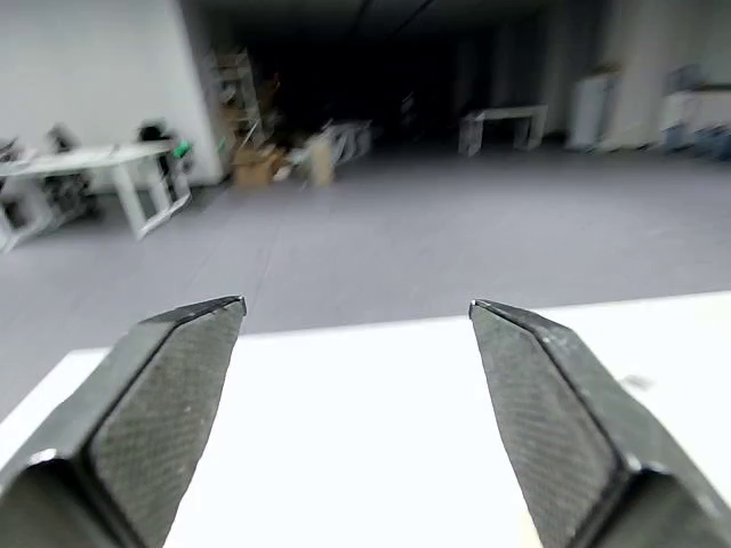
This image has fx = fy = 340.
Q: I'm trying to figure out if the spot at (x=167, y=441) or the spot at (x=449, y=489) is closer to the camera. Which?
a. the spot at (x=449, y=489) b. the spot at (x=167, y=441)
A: b
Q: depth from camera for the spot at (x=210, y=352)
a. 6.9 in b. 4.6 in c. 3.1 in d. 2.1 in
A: c
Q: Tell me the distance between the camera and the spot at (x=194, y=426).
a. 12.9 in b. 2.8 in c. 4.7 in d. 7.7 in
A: b
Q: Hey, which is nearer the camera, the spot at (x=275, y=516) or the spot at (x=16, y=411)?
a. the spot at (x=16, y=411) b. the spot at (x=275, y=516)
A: b
